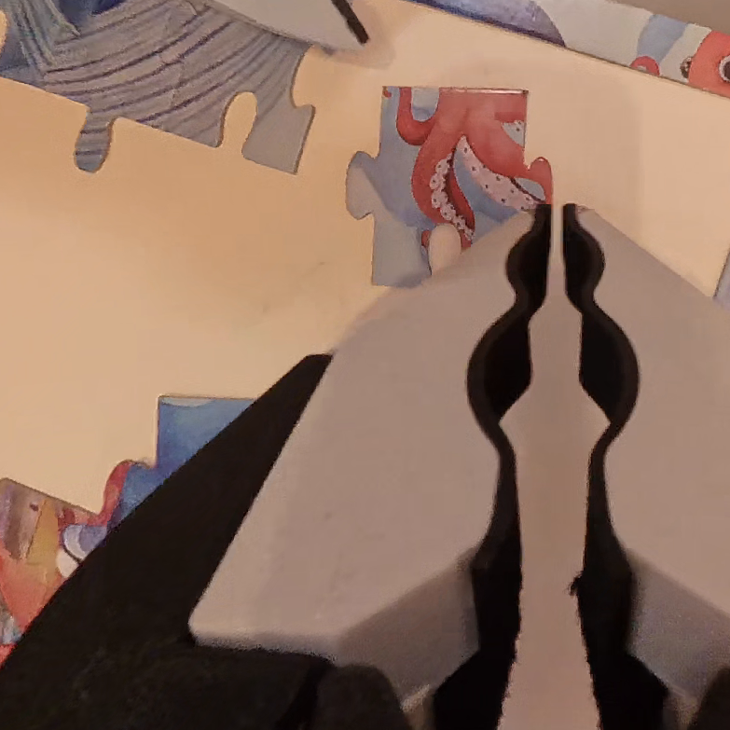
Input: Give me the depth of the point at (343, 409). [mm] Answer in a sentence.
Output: The depth of the point at (343, 409) is 91 millimetres.
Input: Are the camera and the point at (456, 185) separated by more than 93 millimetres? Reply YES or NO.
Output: YES
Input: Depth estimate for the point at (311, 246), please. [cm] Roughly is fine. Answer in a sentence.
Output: From where the picture was taken, the point at (311, 246) is about 18 centimetres away.
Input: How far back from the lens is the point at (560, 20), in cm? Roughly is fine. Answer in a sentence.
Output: The z-distance from the camera to the point at (560, 20) is 16 centimetres.
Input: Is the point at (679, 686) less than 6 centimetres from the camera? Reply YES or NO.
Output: NO
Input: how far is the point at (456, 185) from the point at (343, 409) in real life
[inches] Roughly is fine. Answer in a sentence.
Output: The straight-line distance between the point at (343, 409) and the point at (456, 185) is 4 inches.
